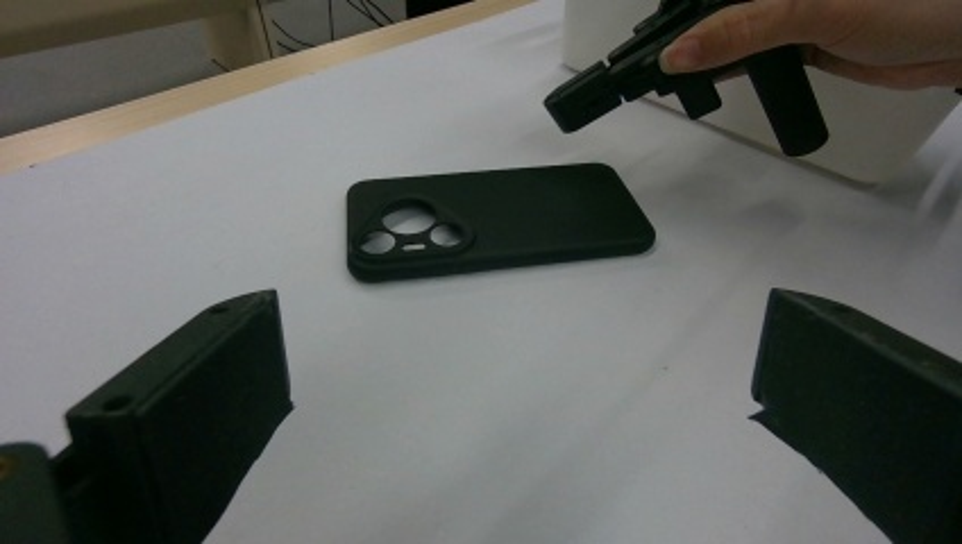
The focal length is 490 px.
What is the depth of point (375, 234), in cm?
26.4
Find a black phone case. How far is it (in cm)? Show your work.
Position in the image: (545, 214)
Edge pixels: (347, 232), (641, 209)
Apparent span = √((641 - 347)² + (232 - 209)²) = 295 px
Actual span ≈ 16.6 cm
Distance from the camera = focal length · actual span / apparent span = 490 · 16.6 / 295 = 27.6 cm
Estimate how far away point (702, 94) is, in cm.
25.6
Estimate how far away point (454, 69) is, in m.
0.430
